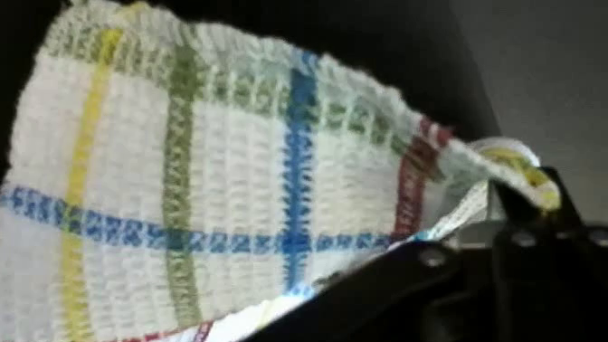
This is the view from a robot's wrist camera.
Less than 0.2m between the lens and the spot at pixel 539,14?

No.

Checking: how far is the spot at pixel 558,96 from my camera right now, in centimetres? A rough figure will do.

Around 28cm.

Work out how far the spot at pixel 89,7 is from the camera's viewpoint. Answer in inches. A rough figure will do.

Around 7in.

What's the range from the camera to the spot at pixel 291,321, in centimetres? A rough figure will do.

Around 11cm.

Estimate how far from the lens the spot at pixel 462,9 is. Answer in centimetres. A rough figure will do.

Around 24cm.

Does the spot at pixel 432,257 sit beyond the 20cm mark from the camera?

No.

